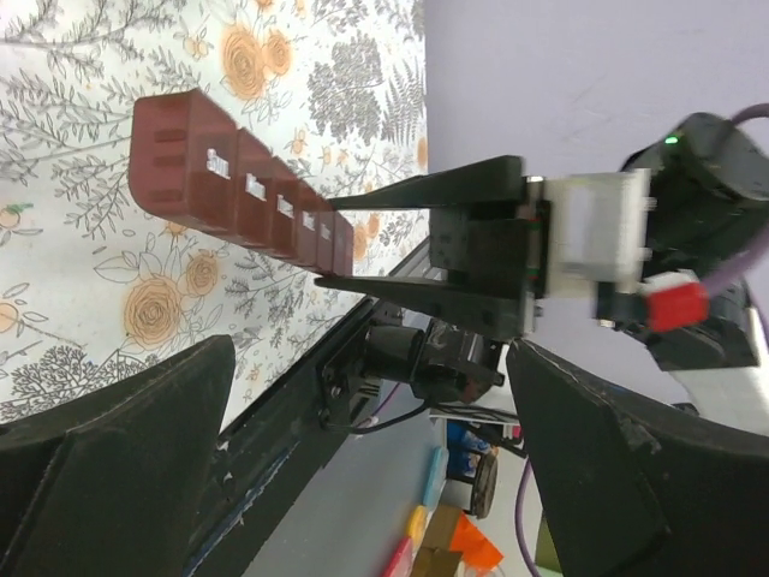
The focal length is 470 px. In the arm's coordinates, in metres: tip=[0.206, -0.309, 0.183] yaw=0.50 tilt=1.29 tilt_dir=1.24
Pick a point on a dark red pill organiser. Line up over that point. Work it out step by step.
Dark red pill organiser: at (204, 174)
Going straight down, the gripper lands at: (37, 308)
Offset right in the image ≈ -0.019 m (measured in the arm's xy plane; from this camera angle, the point appears right of the landing spot)
Offset up in the image ≈ 0.053 m
Image right, in the arm's axes = (cos(yaw), sin(yaw)) = (cos(0.50), sin(0.50)) = (0.878, 0.479)
Image up, in the arm's axes = (-sin(yaw), cos(yaw)) = (-0.479, 0.878)
Move = offset right · image right + offset up · image up = -0.019 · (0.878, 0.479) + 0.053 · (-0.479, 0.878) = (-0.042, 0.037) m
New position = tip + move = (0.206, -0.309) + (-0.042, 0.037) = (0.164, -0.272) m
Length of the move = √((-0.042)² + 0.037²) = 0.056 m
Lined up already (within 0.02 m)? 0.056 ≥ 0.02, so no
